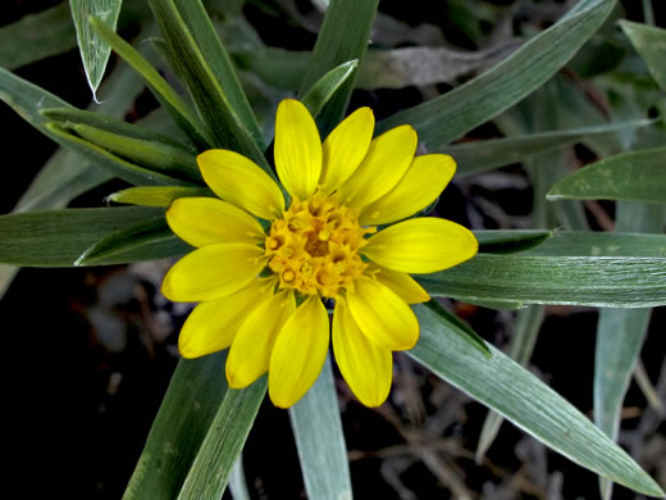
**distance from camera to the yellow flower at [314, 254]? No need to be exact.**
12 cm

**Would you mind estimating how wide the yellow flower at [314, 254] is? No need to be exact.**
4 cm

**How far does the camera sit from the green leaf at [524, 148]? No need to be exact.**
16 cm

